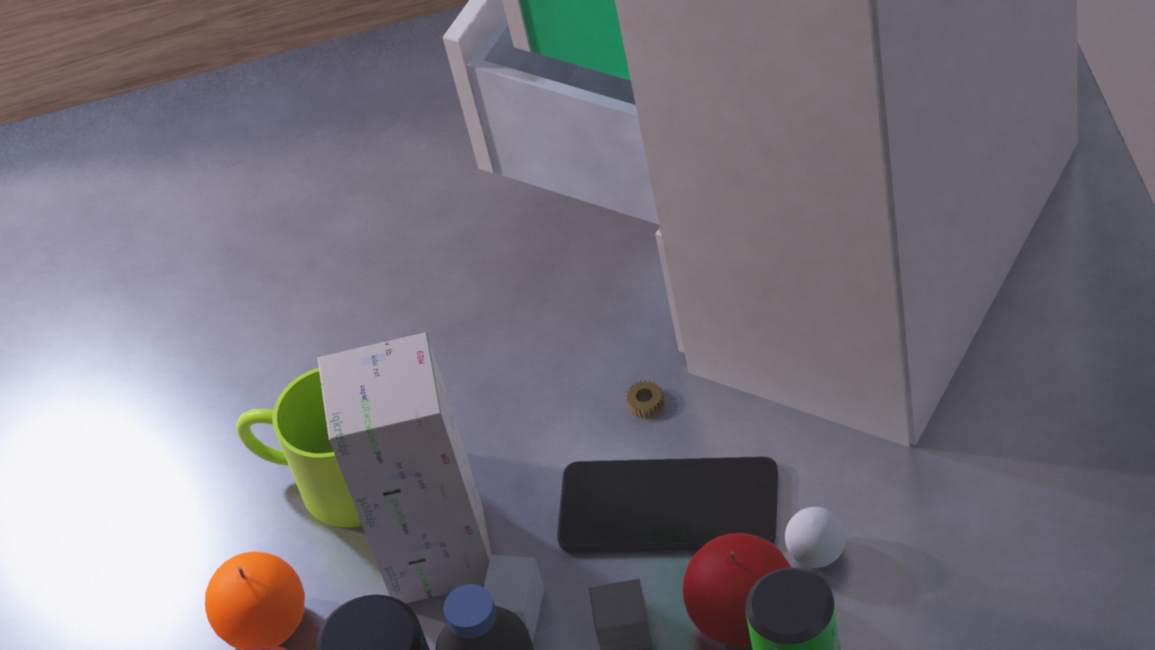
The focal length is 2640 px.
Estimate depth: the cube near (621, 616). Tell me briefly.
Roughly 1.70 m from the viewpoint.

In this picture, how far from the camera is the ball near (815, 537)? Answer in a sentence.
That's 1.71 m.

Determine the distance from the ball near (815, 537) to the phone near (665, 503). Tell me briefly.
~0.12 m

